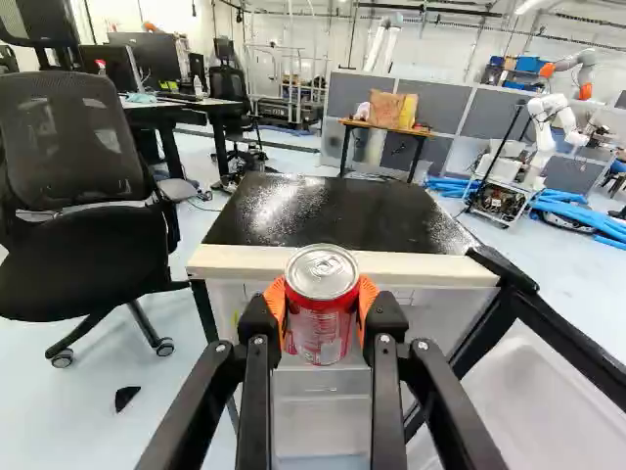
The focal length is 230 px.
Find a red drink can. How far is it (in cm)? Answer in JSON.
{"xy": [323, 271], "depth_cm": 17.5}
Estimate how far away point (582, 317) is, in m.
1.454
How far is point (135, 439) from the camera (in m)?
0.741
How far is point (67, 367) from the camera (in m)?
0.892
